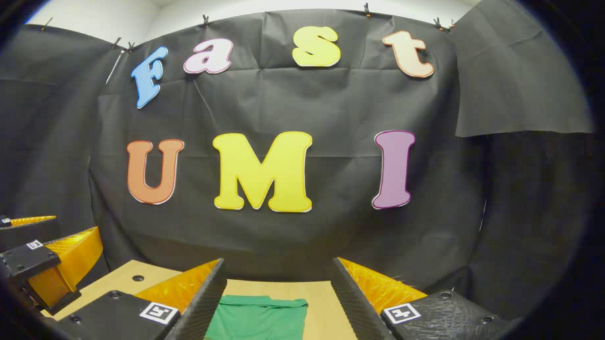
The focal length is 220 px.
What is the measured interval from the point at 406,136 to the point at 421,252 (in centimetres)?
37.6

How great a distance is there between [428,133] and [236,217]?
0.55m

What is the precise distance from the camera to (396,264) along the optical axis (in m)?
0.53

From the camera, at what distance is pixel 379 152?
19.60 inches

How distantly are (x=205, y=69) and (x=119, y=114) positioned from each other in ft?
1.12

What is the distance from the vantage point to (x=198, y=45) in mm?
479

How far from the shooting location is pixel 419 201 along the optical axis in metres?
0.51

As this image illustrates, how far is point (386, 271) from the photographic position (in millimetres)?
529

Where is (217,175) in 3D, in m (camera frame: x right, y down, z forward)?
(-0.208, 0.014, 0.503)

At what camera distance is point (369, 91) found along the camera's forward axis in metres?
0.50

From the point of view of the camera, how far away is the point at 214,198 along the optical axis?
50.5 cm

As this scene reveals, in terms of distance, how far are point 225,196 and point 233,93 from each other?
29.7 cm

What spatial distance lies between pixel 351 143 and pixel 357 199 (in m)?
0.15

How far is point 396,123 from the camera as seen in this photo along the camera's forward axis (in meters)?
0.49

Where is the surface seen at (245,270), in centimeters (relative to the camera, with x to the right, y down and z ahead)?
(-15.1, 31.4, 52.2)

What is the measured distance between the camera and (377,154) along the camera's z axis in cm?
49.8

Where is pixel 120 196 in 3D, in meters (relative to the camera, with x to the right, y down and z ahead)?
(-0.577, 0.085, 0.506)

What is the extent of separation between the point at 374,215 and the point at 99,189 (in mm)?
889
